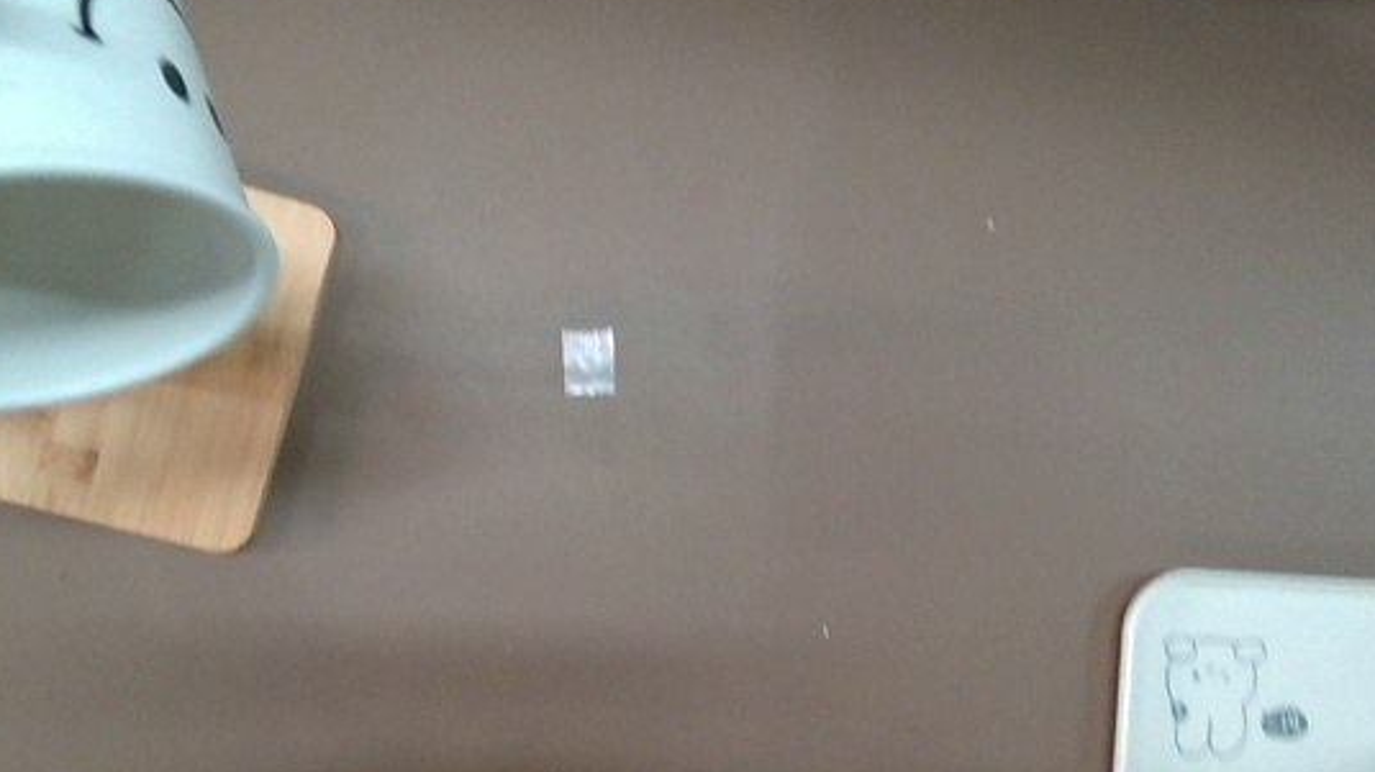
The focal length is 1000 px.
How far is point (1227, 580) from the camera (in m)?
0.52
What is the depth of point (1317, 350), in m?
0.53
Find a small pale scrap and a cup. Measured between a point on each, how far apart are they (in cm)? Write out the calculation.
Small pale scrap: pixel (588, 360), depth ≈ 46.7 cm
Cup: pixel (11, 175), depth ≈ 15.9 cm
Gap across the image ≈ 7.9 cm
Depth gap = 46.7 - 15.9 = 30.8 cm
Total distance = √(gap across the image² + depth gap²) = √(7.9² + 30.8²) = 31.8 cm
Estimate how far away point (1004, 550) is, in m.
0.50
